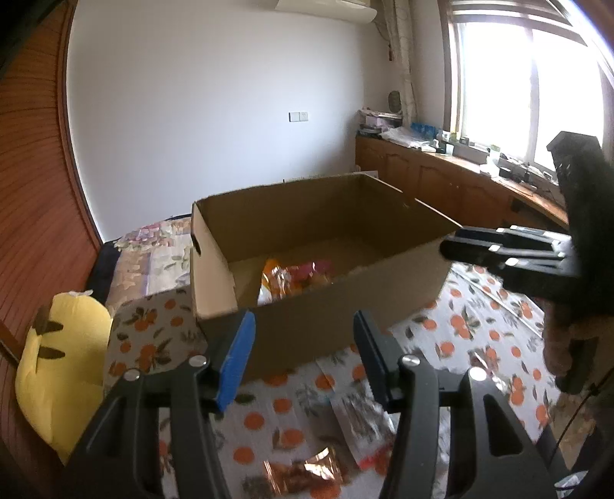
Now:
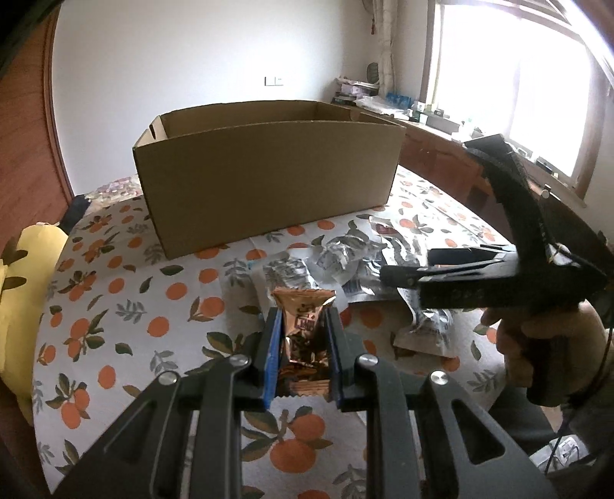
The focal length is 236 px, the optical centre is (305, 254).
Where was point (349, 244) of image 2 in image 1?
hidden
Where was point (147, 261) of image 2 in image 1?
hidden
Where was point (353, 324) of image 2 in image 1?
hidden
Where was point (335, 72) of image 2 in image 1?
[358, 103]
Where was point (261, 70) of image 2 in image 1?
[285, 106]
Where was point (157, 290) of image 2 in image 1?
[233, 419]
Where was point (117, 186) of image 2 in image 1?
[147, 234]
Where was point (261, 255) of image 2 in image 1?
[330, 382]
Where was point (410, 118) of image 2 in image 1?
[436, 149]
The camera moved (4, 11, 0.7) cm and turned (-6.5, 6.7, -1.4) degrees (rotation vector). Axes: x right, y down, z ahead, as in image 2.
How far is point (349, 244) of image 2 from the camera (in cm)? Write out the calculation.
In image 1: hidden, so can't triangulate
Depth ≈ 21.5 cm
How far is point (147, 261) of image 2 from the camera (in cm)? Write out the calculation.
In image 1: hidden, so can't triangulate
Depth ≈ 21.4 cm
